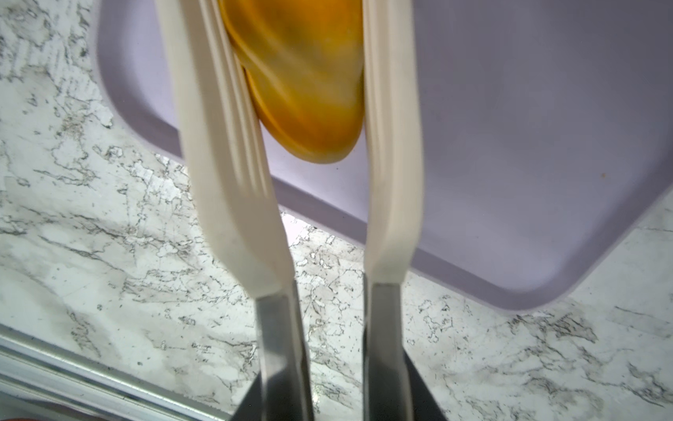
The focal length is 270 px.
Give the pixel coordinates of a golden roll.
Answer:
(302, 73)

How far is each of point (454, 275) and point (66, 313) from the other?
0.837ft

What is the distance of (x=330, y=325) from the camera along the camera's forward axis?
18.7 cm

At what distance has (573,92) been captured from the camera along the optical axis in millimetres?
125

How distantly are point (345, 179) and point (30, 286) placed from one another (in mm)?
212

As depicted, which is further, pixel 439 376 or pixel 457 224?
pixel 439 376

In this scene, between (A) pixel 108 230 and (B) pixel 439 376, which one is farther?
(B) pixel 439 376

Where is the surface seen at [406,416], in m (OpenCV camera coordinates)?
(0.016, 0.043, 0.061)

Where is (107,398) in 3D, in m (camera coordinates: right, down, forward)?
(-0.179, 0.137, 0.217)

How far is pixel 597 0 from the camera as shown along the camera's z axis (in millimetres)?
111

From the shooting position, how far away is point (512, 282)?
6.66 inches

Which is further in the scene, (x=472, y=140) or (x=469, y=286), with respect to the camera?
(x=469, y=286)

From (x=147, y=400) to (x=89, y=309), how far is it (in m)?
0.09

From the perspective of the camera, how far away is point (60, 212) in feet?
0.51

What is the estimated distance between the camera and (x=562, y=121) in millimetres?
130

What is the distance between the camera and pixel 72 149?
14.1cm

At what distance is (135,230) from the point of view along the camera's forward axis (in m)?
0.16

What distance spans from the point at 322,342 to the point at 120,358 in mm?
147
